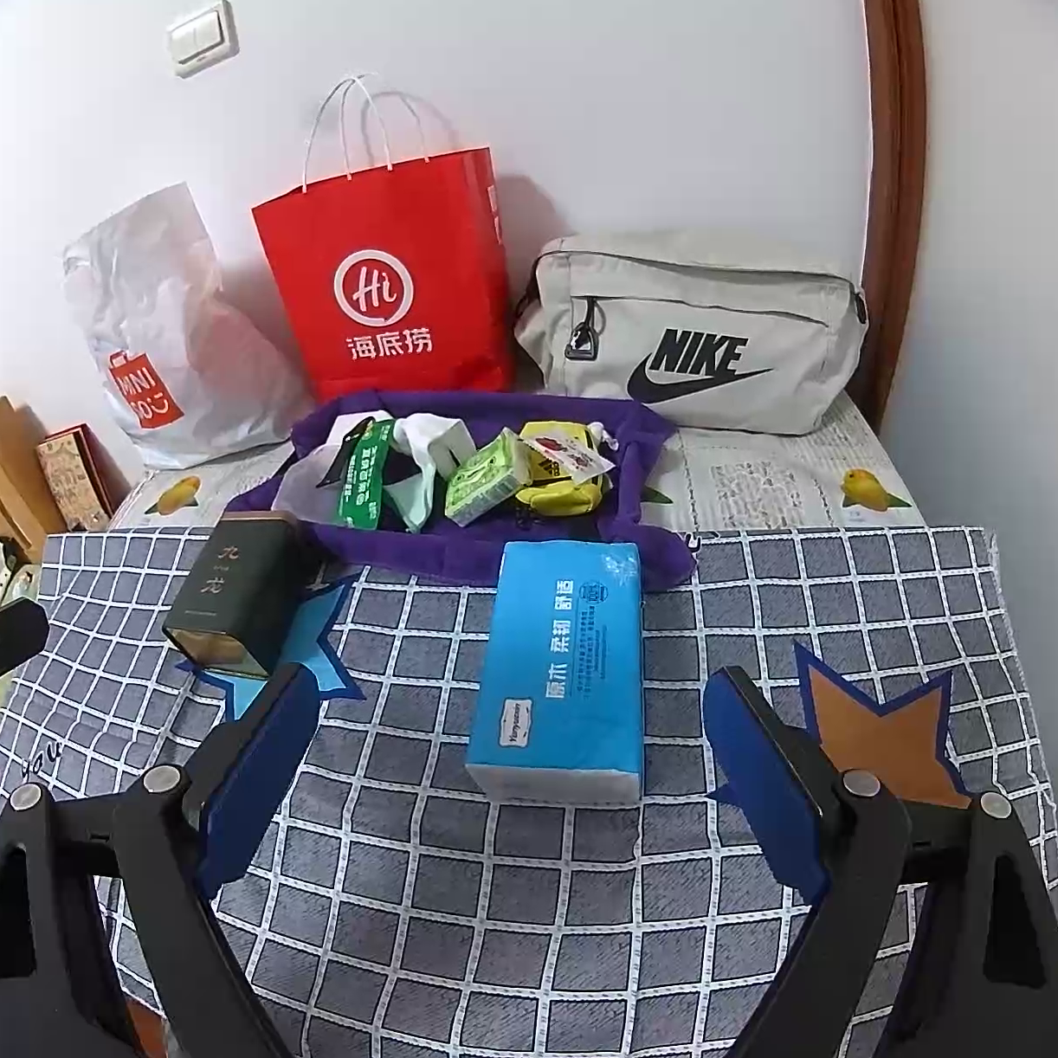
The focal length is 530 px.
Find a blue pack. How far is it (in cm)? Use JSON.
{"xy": [560, 712], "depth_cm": 25.8}
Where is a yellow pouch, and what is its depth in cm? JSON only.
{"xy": [555, 496], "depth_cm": 40.4}
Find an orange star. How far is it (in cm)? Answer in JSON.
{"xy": [897, 738], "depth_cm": 25.5}
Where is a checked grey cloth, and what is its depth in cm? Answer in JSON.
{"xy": [402, 919], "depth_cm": 23.2}
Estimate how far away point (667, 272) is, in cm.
45.4
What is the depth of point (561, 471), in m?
0.43
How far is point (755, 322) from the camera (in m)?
0.45
